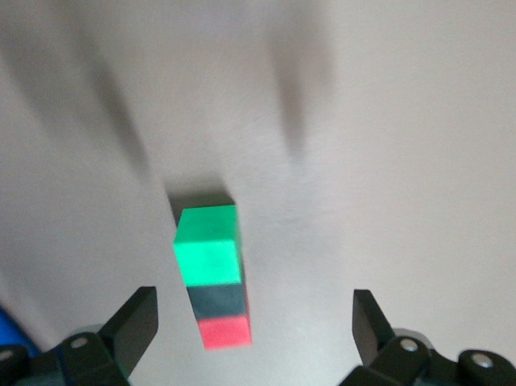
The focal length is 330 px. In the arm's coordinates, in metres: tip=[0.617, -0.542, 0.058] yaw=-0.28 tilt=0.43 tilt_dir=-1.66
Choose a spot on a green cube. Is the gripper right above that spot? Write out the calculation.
Green cube: pixel (207, 246)
Going straight down, the gripper lands at: (252, 224)
Gap right in the image ≈ -0.024 m
Gap up in the image ≈ 0.021 m (measured parallel to the ground, though from here the point appears below the landing spot)
Image right, in the arm's axes = (cos(yaw), sin(yaw)) = (cos(-0.28), sin(-0.28)) = (0.961, -0.276)
Image up, in the arm's axes = (-sin(yaw), cos(yaw)) = (0.276, 0.961)
Move = gap right * image right + gap up * image up = -0.024 * (0.961, -0.276) + 0.021 * (0.276, 0.961) = (-0.017, 0.027) m
Goal = tip + move = (0.617, -0.542) + (-0.017, 0.027) = (0.600, -0.515) m
Distance to move = sqrt((-0.017)^2 + 0.027^2) = 0.032 m
Lined up (within 0.02 m)? 0.032 >= 0.02, so no
